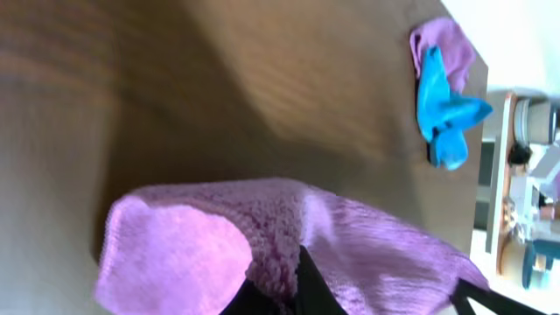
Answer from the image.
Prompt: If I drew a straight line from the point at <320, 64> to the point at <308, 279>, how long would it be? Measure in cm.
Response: 30.3 centimeters

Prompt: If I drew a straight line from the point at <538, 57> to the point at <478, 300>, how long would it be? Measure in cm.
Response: 91.4 centimeters

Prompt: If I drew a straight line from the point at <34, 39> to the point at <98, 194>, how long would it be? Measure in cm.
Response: 10.0 centimeters

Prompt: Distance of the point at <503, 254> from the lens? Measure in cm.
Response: 105.7 centimeters or so.

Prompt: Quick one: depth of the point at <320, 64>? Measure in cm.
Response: I'd estimate 33.5 centimeters.

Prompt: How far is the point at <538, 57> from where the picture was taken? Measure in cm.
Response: I'd say 80.9 centimeters.

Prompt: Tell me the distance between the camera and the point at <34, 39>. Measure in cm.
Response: The point at <34, 39> sits about 16.4 centimeters away.

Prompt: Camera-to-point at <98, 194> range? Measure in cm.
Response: Approximately 19.1 centimeters.

